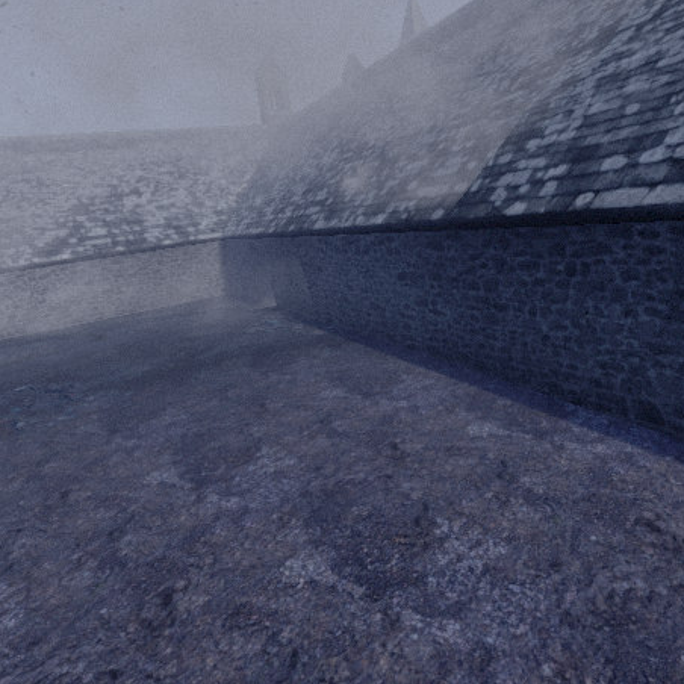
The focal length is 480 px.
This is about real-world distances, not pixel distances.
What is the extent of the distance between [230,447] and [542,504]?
15.7 feet

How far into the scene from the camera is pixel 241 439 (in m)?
8.02

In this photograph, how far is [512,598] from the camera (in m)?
3.96

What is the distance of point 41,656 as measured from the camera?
4422mm

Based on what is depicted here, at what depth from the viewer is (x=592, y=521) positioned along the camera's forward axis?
4.65 metres

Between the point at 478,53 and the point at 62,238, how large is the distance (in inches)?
761

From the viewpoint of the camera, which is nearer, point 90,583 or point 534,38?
point 90,583

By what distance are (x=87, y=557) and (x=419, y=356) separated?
23.2ft

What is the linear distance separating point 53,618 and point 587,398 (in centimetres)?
692

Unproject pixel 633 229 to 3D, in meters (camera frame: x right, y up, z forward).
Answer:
(3.59, 1.39, 5.65)

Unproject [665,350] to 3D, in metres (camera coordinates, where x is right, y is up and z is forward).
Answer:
(4.00, -0.10, 5.63)

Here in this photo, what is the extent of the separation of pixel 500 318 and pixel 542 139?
118 inches

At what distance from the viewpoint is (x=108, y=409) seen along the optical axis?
10.6 m

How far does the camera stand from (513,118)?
28.8ft

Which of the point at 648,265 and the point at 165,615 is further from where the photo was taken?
the point at 648,265

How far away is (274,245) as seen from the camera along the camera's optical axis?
18.2 m

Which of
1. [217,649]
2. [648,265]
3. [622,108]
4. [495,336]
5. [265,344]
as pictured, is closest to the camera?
[217,649]

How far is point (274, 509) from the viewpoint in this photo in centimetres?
592

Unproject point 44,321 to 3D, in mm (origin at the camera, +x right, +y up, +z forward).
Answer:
(-12877, 898, 22545)

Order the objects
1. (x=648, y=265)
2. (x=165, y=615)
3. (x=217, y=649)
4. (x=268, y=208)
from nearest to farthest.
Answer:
(x=217, y=649)
(x=165, y=615)
(x=648, y=265)
(x=268, y=208)

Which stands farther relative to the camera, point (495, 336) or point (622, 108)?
point (495, 336)

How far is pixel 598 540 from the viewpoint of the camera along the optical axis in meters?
4.38

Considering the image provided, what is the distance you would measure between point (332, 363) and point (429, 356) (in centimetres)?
223
